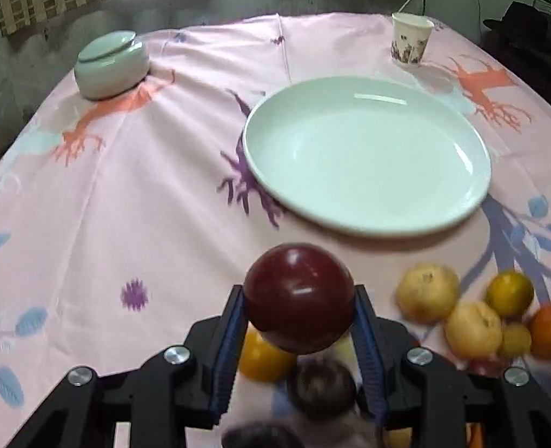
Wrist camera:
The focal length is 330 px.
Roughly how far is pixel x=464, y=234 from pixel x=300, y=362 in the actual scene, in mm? Around 188 mm.
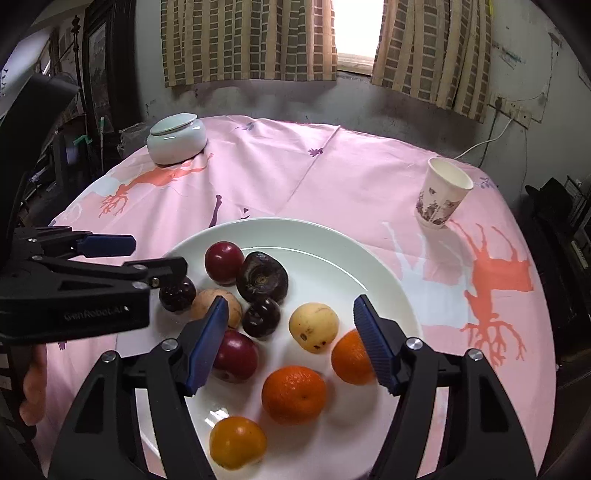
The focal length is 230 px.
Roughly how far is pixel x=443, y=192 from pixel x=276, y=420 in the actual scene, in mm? Around 294 mm.
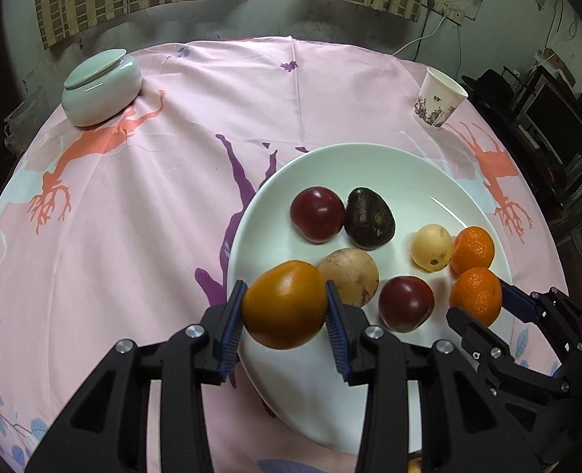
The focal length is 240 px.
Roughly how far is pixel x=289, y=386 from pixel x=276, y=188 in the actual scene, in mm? Around 133 mm.
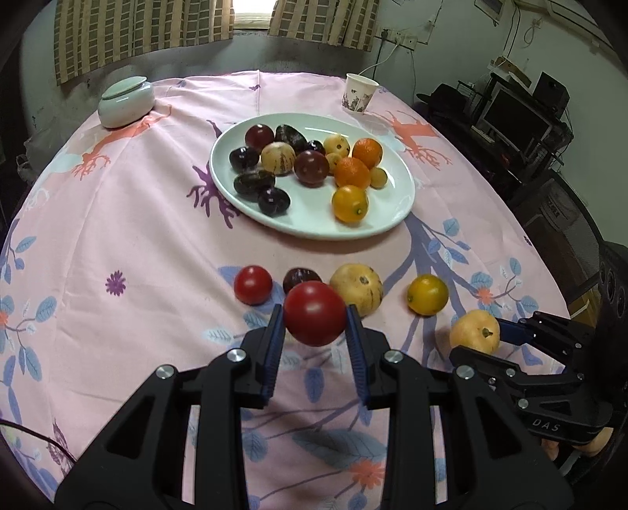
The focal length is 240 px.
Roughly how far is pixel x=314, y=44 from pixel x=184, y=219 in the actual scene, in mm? Around 1112 mm.
